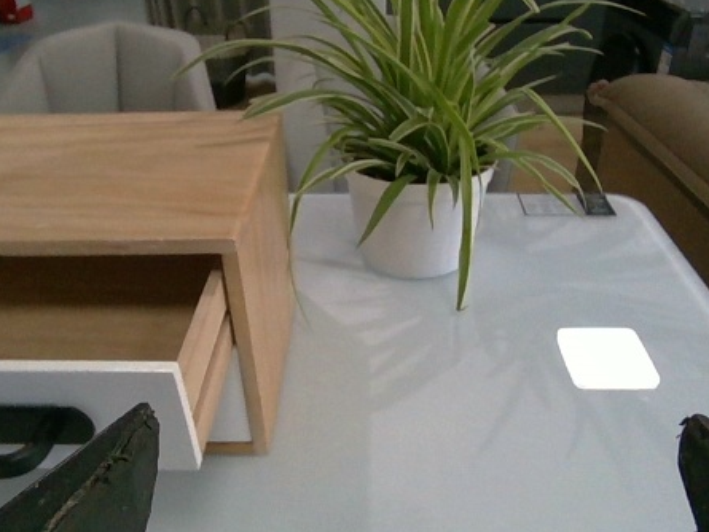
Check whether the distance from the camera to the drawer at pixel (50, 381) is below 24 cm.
No.
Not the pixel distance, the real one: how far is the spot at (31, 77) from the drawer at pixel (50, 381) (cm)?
106.5 cm.
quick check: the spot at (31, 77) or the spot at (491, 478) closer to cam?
The spot at (491, 478).
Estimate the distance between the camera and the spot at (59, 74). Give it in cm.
123.7 cm.
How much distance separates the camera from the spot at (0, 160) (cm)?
54.2 cm.
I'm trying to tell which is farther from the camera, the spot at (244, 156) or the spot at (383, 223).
The spot at (383, 223).
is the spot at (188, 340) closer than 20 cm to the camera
No.
